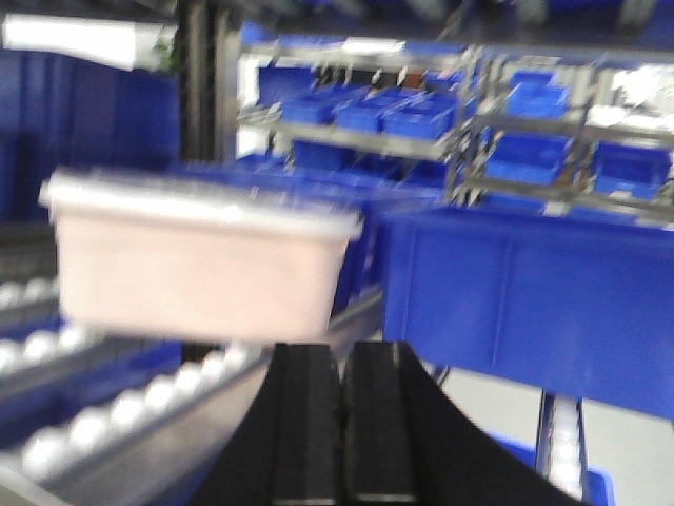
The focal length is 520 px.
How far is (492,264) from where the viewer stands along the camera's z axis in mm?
550

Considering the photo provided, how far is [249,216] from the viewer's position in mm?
501

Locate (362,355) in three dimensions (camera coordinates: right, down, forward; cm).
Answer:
(0.6, 2.5, 11.1)

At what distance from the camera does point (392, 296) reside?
1.975ft

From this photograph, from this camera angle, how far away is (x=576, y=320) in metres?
0.53

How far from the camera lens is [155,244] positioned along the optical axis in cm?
50.5

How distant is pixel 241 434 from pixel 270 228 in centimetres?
42.5

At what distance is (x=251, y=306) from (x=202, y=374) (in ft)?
0.27

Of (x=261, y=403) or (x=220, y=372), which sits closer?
(x=261, y=403)

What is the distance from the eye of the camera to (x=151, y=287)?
519mm

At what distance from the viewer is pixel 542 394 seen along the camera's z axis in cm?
56.5

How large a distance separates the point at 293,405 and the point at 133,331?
0.49 metres

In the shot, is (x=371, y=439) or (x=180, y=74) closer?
(x=371, y=439)

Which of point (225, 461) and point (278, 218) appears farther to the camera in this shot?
point (278, 218)

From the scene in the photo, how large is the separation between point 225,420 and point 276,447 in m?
0.32

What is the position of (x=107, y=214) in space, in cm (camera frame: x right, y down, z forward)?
(-21.3, -2.0, 48.9)

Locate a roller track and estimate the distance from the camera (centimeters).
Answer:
(96,423), 39.4 centimeters

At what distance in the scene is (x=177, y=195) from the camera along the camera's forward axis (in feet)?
1.62
